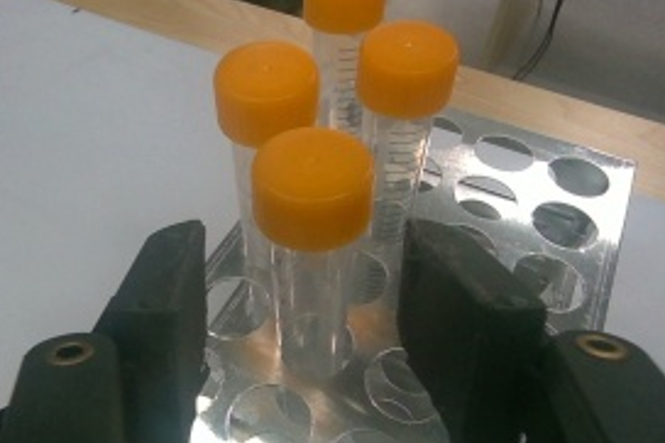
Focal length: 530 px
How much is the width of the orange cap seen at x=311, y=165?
~1.9 cm

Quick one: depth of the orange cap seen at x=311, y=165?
~8.7 cm

